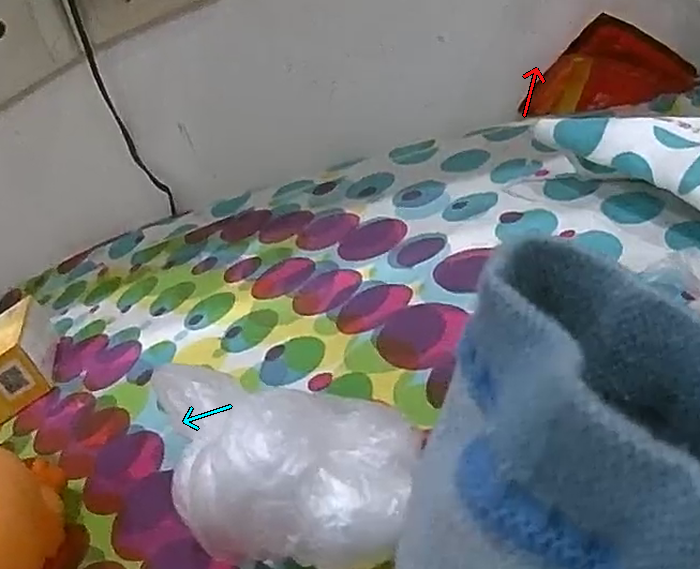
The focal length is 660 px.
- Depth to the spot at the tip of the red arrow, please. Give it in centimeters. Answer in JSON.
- {"estimate_cm": 33}
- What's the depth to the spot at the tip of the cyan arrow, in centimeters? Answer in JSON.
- {"estimate_cm": 16}
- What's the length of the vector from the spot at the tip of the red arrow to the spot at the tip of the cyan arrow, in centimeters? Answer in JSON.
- {"estimate_cm": 27}
